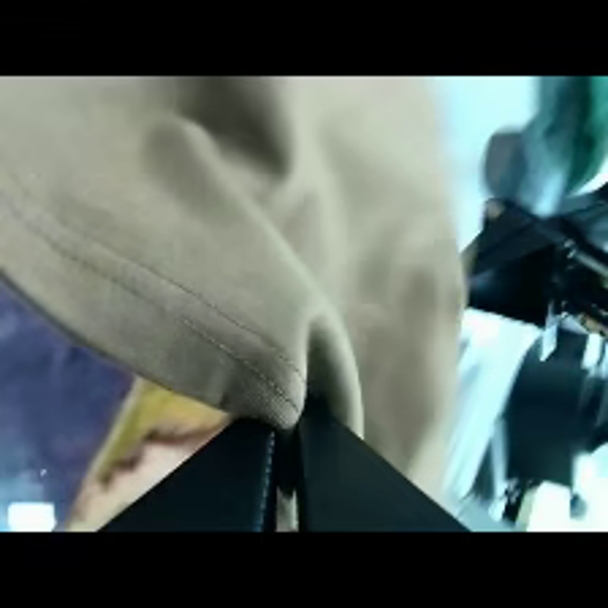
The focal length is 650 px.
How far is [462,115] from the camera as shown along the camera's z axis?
1.688 feet

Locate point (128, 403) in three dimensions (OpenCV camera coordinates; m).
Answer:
(-0.062, 0.036, 0.262)

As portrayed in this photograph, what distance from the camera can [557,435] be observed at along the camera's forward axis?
2.128ft

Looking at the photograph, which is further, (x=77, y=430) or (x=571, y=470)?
(x=571, y=470)

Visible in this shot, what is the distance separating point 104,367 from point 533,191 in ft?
1.995

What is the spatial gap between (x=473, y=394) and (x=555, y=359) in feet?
0.378

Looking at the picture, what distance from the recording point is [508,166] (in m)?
0.646

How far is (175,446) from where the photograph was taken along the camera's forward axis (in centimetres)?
29.1

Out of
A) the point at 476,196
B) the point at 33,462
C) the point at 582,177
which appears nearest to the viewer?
the point at 33,462

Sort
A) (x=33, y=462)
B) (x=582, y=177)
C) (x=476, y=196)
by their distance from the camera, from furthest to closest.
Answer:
(x=582, y=177) → (x=476, y=196) → (x=33, y=462)

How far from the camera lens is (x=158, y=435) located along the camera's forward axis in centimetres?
28.0

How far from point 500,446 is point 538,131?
343 mm

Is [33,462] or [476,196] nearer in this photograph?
[33,462]

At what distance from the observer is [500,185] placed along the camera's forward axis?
63.5 centimetres

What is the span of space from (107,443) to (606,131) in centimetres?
71.5

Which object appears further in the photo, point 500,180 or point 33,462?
point 500,180

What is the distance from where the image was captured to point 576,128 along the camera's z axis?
0.766 meters

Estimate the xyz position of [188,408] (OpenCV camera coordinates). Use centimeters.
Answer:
(-4.3, 4.2, 29.3)

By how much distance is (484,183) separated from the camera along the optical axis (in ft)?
1.948

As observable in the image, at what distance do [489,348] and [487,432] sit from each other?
0.281 feet

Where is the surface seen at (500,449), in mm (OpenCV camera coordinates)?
(226, 140, 678)

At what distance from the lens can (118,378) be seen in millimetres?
254

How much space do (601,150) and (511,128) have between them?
8.31 inches
